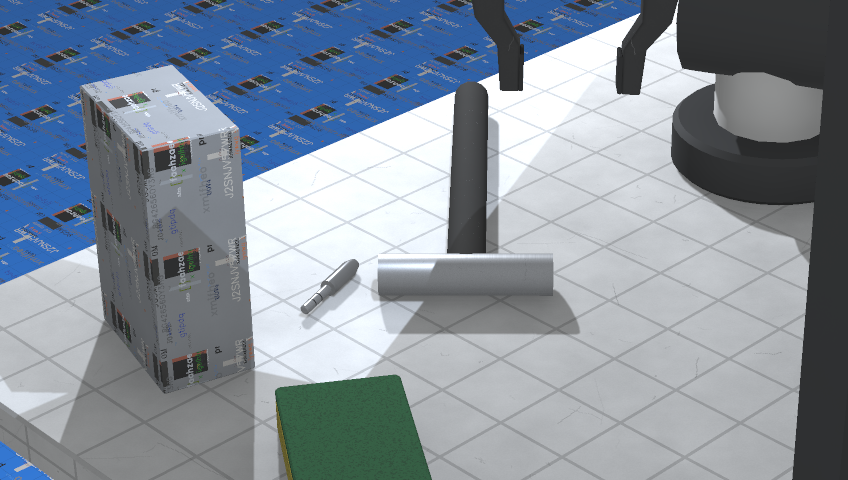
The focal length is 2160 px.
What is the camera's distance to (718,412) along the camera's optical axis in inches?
49.08

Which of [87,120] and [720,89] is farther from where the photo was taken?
[720,89]

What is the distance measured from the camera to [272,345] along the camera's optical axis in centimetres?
131.9

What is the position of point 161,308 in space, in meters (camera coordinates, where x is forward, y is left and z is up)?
(1.246, 0.152, -0.040)

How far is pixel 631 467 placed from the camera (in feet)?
3.938

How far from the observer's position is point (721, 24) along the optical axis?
4.689 feet

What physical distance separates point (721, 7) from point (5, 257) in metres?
1.961

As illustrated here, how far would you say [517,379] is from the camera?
1.281 metres

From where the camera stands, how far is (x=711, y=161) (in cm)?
146.6

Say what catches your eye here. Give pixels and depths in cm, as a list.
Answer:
- plug [332,284]: 136.5 cm

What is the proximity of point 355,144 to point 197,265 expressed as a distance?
33.3 centimetres

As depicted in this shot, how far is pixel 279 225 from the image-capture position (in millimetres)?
1453

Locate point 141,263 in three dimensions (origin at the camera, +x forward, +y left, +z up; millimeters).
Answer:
(1248, 163, -14)

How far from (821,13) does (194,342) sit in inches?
18.29

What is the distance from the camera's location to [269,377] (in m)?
1.288

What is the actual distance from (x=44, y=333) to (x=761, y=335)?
0.442 meters

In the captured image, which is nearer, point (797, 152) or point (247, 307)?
point (247, 307)

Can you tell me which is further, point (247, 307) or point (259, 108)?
point (259, 108)
